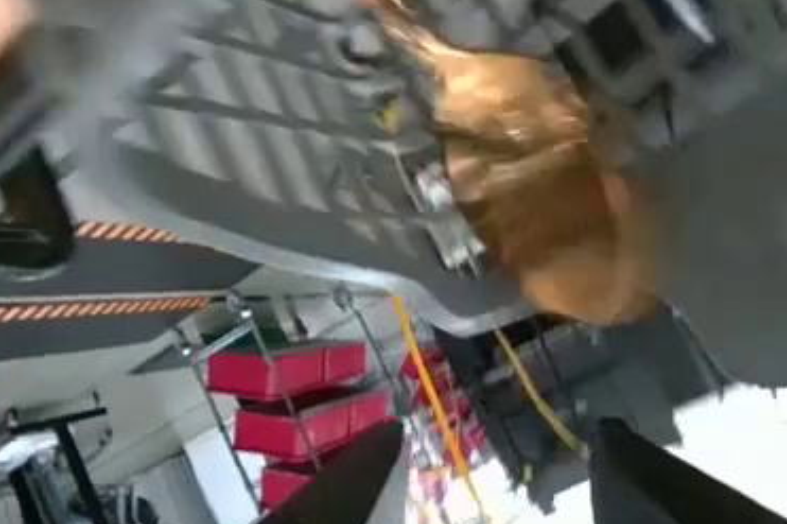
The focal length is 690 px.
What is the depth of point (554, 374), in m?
2.467
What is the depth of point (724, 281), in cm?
15.1
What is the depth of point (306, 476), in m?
3.306
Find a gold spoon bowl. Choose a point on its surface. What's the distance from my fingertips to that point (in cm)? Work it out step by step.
Where the fingertips would meet: pixel (488, 443), depth ≈ 10.9 cm
Gold spoon bowl: pixel (541, 194), depth ≈ 15.3 cm
Forward = object depth - fingertip depth = 15.3 - 10.9 = 4.4 cm
Right of the fingertips ≈ 1.6 cm
Down from the fingertips ≈ -4.8 cm
Straight-line distance = √(forward² + right² + down²) = √(4.4² + 1.6² + (-4.8)²) = 6.7 cm
